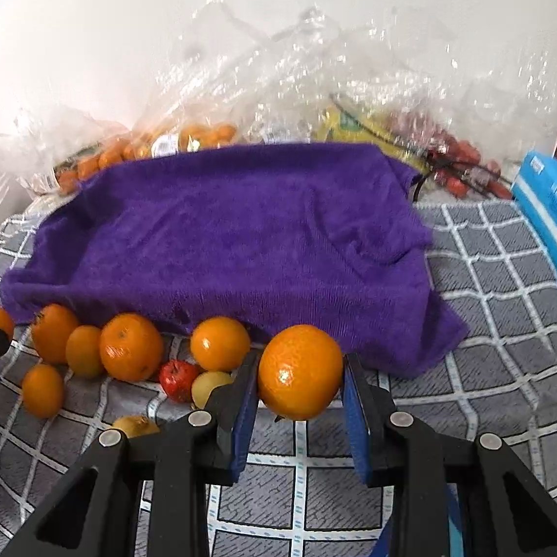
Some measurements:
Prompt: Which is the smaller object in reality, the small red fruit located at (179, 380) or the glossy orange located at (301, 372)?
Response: the small red fruit

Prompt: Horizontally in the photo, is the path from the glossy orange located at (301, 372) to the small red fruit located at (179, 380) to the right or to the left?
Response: left

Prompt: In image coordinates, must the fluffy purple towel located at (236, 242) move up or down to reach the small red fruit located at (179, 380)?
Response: down

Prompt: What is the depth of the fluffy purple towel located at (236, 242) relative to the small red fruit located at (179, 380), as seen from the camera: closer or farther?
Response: farther

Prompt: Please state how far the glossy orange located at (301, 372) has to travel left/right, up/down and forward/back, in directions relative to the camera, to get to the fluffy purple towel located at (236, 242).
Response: 5.2 centimeters left, 6.4 centimeters up, 14.2 centimeters forward

